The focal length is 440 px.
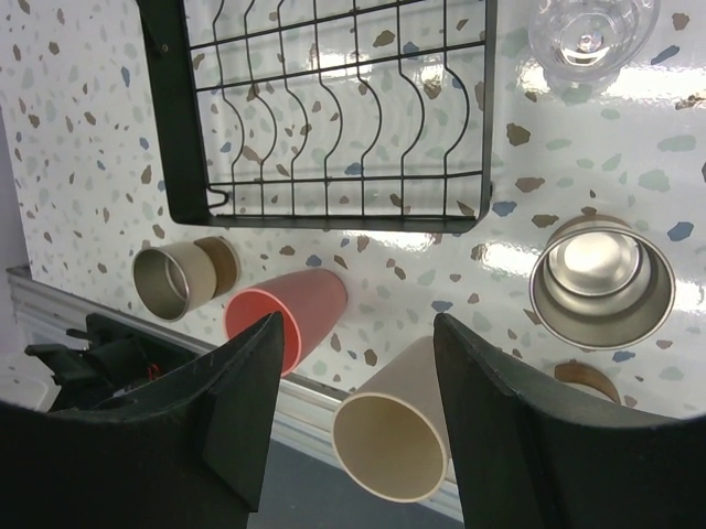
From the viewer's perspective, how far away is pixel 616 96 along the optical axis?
0.972ft

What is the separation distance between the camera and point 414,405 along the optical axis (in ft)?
0.93

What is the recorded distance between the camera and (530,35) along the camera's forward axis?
308 millimetres

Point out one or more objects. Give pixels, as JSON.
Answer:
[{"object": "clear glass", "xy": [590, 33]}]

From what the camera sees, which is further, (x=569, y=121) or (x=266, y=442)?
(x=569, y=121)

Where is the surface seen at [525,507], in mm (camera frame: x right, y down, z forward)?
(27, 38, 70)

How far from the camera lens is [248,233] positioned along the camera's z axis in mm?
464

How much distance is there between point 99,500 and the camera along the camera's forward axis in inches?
2.03

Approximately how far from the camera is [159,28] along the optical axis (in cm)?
37.1

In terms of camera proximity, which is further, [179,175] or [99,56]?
[99,56]

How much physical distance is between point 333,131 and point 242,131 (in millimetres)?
102

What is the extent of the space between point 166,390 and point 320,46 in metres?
0.37

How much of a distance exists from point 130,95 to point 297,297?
1.077 ft

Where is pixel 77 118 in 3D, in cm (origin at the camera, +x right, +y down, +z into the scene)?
(-35.0, -18.9, 52.9)

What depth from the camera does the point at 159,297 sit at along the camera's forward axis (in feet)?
1.49

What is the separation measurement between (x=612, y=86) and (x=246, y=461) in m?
0.33

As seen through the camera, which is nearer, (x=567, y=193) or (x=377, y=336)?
(x=567, y=193)

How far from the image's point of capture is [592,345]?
0.27 m
